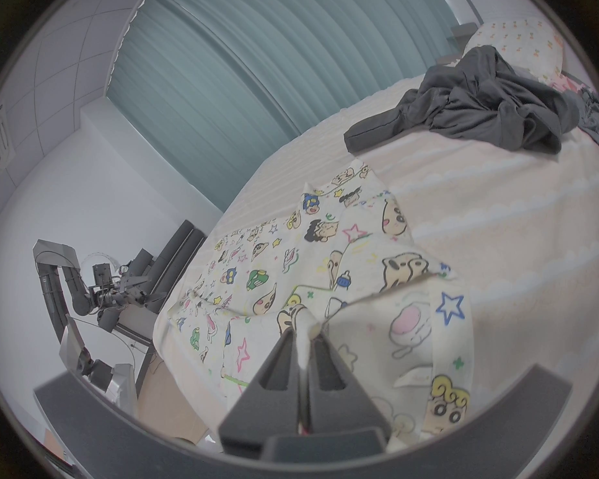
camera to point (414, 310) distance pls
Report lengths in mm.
118 millimetres.
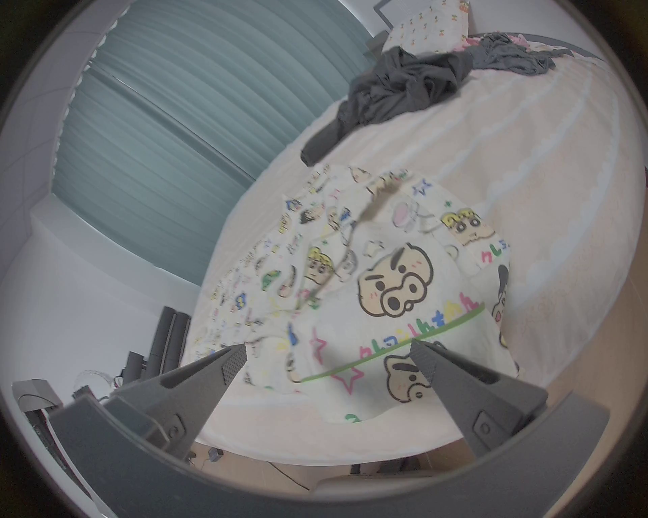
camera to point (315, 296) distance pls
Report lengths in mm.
207 millimetres.
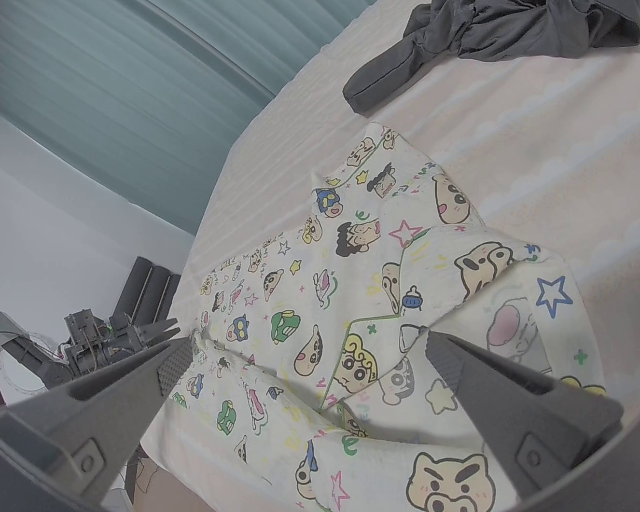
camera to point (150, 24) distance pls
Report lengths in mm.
847 millimetres.
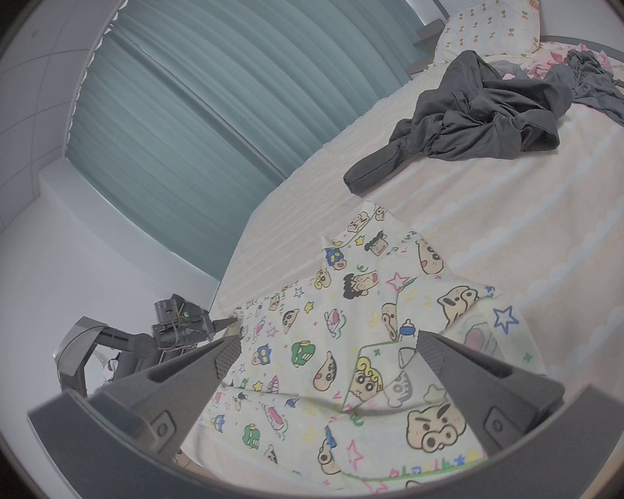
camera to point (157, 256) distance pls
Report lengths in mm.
1830 millimetres.
